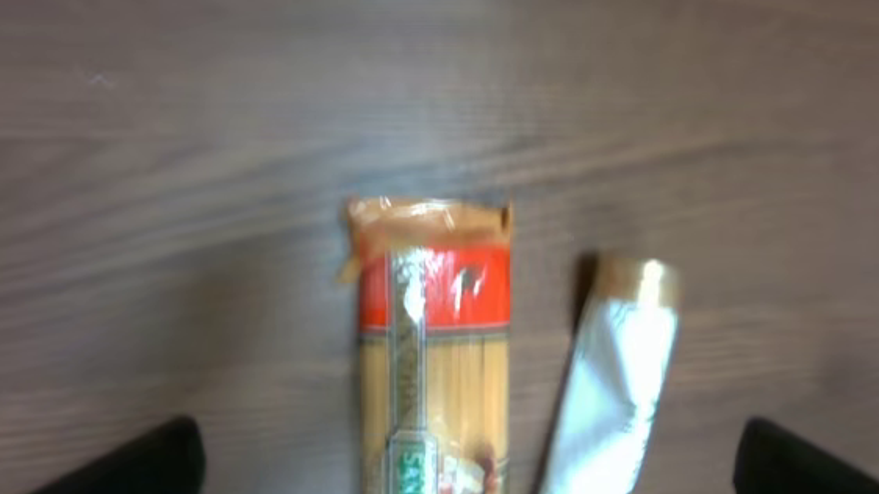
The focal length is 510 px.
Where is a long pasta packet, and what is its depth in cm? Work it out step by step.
Pixel: (426, 264)
Edge pixels: (362, 371), (508, 372)
Apparent size = sqrt((508 - 362)^2 + (372 - 371)^2) = 146 px
Actual size: about 7.9 cm
Depth = focal length * actual size / apparent size = 510 * 7.9 / 146 = 27.6 cm
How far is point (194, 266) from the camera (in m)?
0.262
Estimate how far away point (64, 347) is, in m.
0.246
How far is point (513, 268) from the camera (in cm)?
31.2
